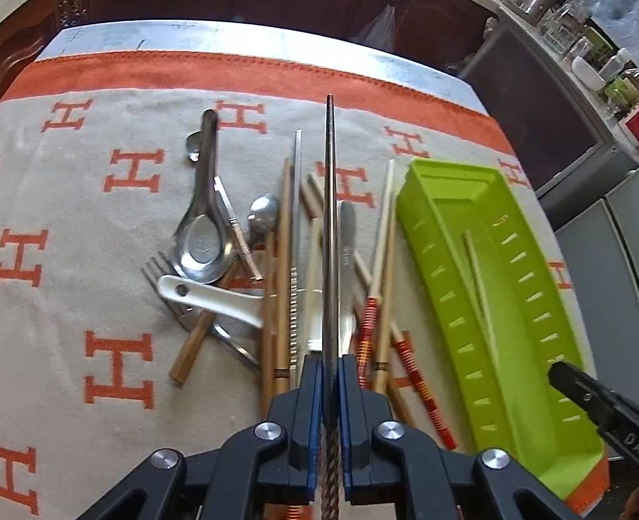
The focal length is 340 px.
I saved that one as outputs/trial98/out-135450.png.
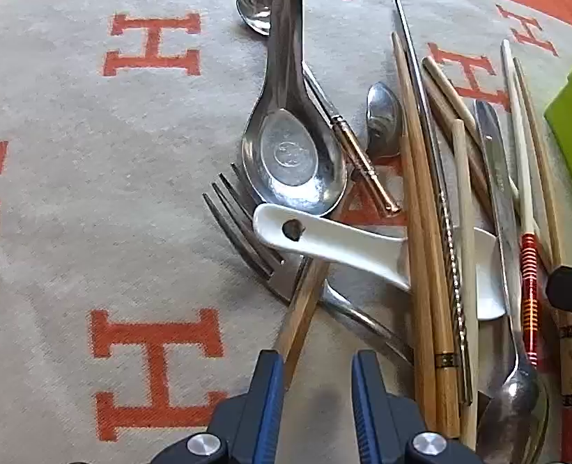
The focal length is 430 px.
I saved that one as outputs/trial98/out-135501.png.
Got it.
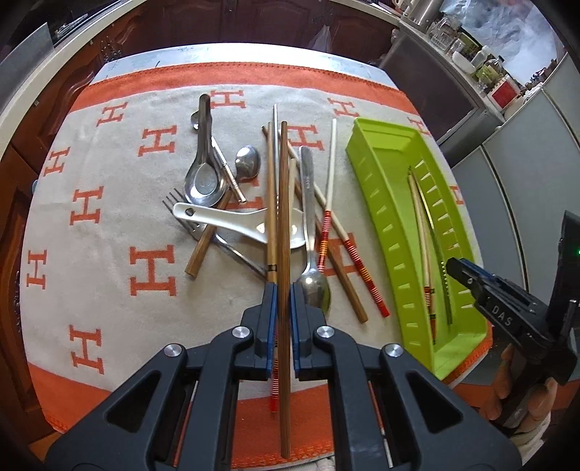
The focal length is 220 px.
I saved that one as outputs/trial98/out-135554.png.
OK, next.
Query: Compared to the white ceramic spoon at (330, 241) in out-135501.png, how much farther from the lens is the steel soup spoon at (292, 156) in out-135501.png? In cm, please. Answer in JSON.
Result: {"answer_cm": 3.8}
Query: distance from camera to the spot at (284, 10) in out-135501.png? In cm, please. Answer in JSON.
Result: {"answer_cm": 16.9}
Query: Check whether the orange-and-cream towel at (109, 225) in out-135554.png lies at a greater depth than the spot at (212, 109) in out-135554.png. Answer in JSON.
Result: {"answer": false}
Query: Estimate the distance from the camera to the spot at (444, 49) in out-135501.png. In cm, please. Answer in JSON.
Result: {"answer_cm": 22.6}
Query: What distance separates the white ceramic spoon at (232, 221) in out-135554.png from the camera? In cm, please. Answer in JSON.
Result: {"answer_cm": 18.4}
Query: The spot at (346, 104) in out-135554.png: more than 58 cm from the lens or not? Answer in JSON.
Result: {"answer": false}
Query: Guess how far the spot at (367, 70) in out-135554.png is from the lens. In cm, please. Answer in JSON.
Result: {"answer_cm": 39.5}
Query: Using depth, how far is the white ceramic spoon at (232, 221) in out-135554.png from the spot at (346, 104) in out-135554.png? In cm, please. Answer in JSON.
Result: {"answer_cm": 26.7}
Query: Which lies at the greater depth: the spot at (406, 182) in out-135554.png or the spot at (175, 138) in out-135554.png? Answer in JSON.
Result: {"answer": "spot at (406, 182) in out-135554.png"}
